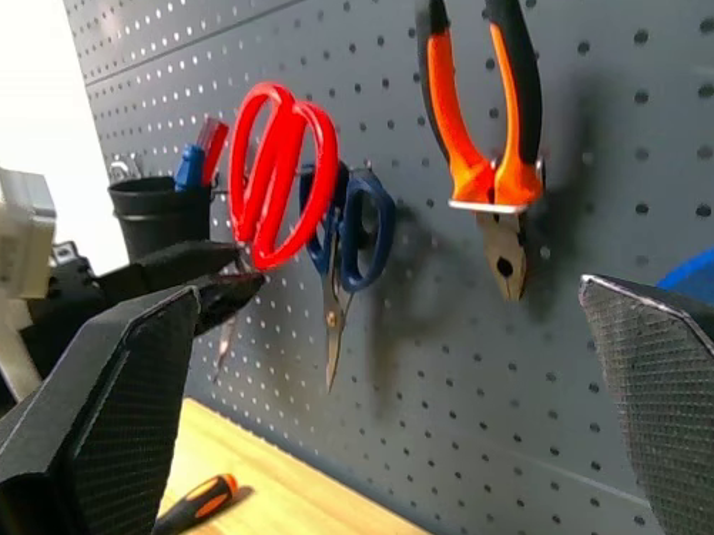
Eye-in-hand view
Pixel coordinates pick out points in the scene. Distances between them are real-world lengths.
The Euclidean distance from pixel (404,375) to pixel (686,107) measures 10 inches.
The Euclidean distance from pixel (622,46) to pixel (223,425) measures 22 inches.
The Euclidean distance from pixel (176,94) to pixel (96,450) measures 21 inches.
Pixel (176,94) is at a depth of 21 inches.
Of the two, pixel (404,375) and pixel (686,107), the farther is pixel (404,375).
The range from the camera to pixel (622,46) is 10 inches.
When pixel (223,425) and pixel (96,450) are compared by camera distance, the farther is pixel (223,425).
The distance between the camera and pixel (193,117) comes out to 21 inches.
